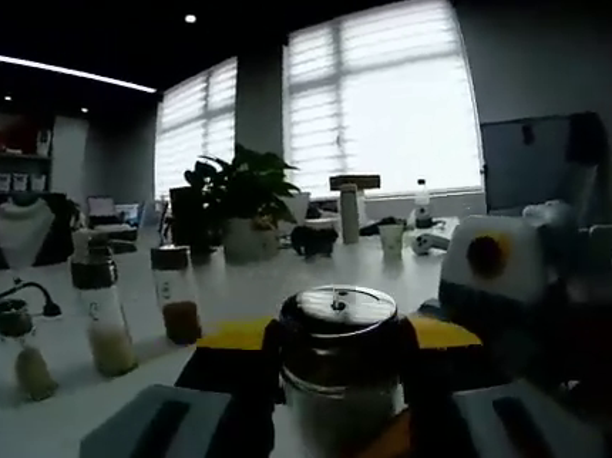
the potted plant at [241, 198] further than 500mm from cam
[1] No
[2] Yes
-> 2
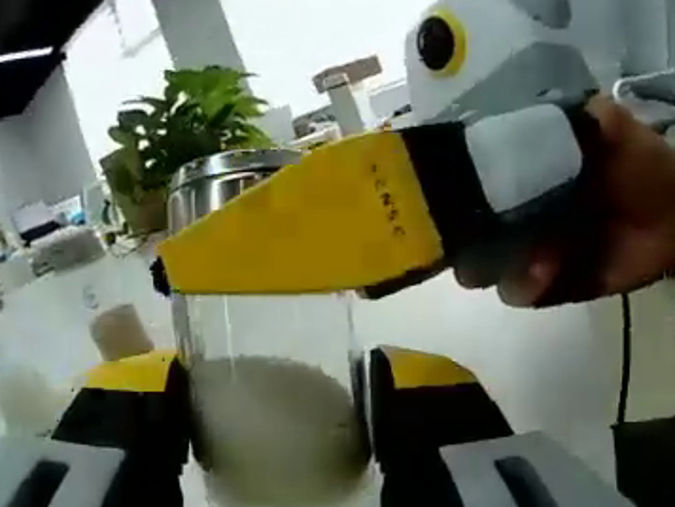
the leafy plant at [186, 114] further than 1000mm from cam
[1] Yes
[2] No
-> 2
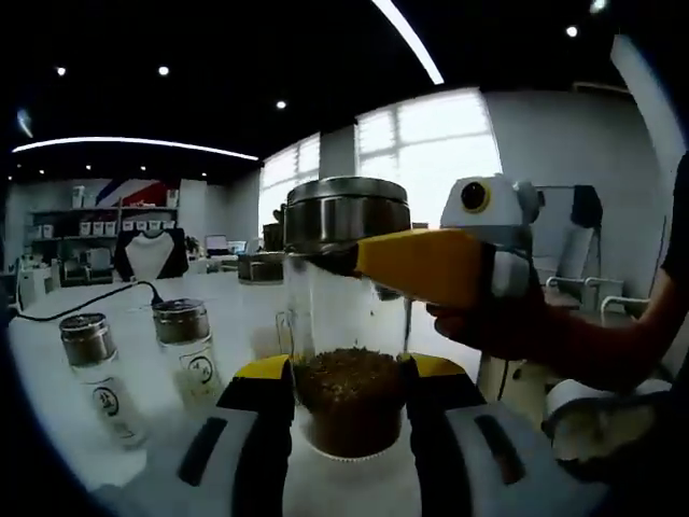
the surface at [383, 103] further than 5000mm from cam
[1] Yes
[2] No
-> 2
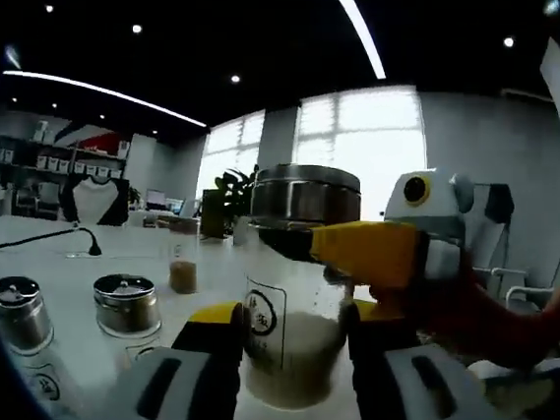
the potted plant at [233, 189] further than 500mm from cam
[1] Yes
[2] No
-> 1
